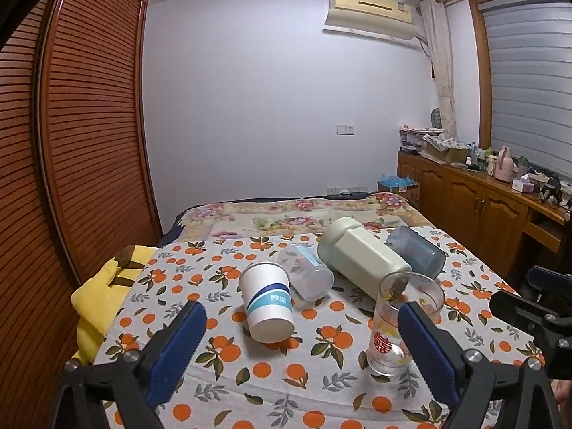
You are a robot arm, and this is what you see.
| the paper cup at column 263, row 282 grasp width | 0.05 m |
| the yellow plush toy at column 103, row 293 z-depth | 0.41 m |
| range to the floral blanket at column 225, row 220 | 1.24 m |
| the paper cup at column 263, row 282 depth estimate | 0.29 m |
